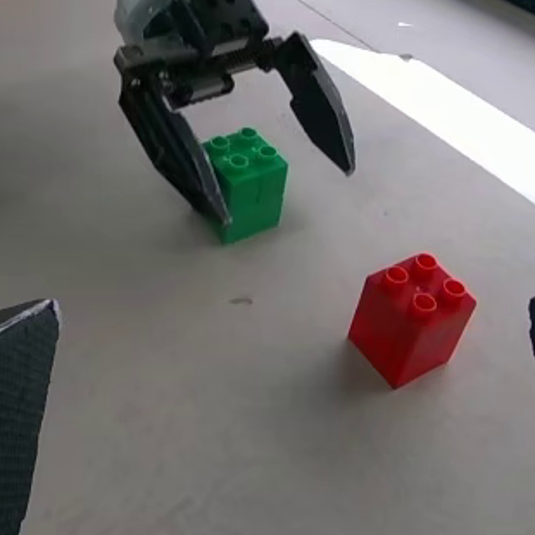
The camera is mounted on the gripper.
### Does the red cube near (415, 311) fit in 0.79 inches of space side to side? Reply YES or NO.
NO.

